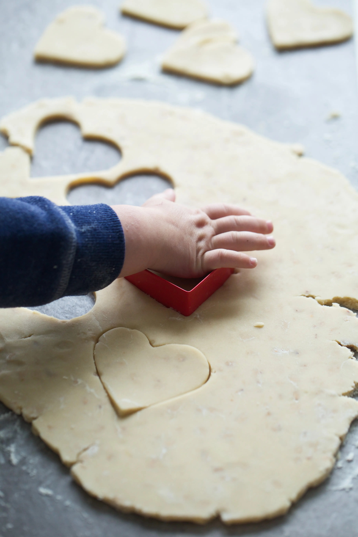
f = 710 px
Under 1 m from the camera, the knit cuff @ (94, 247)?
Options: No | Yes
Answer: Yes
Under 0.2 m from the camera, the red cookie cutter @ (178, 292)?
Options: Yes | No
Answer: No
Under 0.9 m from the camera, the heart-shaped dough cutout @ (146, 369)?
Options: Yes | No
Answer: Yes
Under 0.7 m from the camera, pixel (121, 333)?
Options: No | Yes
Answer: Yes
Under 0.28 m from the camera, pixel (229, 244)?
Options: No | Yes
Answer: No
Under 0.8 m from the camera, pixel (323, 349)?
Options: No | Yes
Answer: Yes
